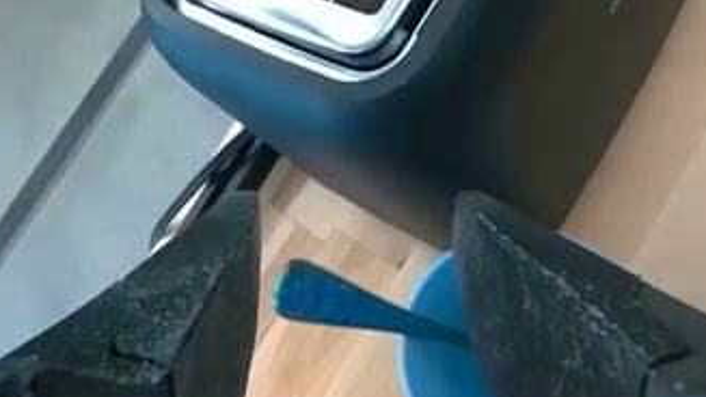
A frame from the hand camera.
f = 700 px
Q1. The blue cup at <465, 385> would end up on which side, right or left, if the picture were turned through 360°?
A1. right

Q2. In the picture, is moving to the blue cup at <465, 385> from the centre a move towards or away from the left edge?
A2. away from

